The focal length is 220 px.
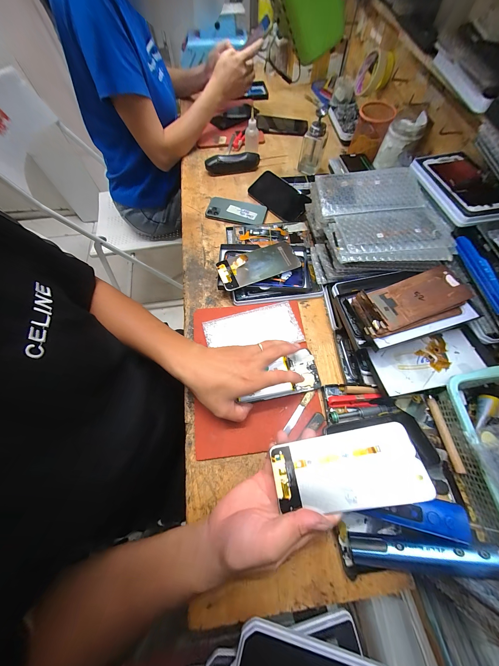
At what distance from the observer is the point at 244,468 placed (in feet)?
1.07

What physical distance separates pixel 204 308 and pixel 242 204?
11.39 inches

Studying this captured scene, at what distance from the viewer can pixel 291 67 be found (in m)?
0.69

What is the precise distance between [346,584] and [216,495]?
19.2 cm

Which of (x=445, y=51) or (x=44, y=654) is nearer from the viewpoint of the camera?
(x=44, y=654)

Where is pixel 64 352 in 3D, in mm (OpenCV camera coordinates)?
(-197, 20, 234)

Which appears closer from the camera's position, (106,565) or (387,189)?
(106,565)

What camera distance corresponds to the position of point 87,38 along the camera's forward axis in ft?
1.36

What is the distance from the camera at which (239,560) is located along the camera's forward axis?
20.8cm

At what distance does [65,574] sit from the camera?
0.823ft

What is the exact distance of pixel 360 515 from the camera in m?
0.30

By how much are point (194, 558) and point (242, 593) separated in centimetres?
10.7

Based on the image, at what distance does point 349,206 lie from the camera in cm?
36.9

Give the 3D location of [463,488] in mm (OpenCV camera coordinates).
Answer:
(302, 219, 309)

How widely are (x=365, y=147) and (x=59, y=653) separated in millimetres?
1030

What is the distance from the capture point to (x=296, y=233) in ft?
1.56

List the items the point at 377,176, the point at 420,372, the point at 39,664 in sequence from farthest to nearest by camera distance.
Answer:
1. the point at 377,176
2. the point at 420,372
3. the point at 39,664

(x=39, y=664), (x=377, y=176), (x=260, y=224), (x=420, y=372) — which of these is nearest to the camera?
(x=39, y=664)

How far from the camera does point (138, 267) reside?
1.25 metres

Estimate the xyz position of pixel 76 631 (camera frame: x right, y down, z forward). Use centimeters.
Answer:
(-17.9, 30.9, 22.8)

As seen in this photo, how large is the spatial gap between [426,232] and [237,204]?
15.31 inches

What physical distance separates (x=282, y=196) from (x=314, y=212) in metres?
0.12

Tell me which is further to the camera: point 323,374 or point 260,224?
point 260,224
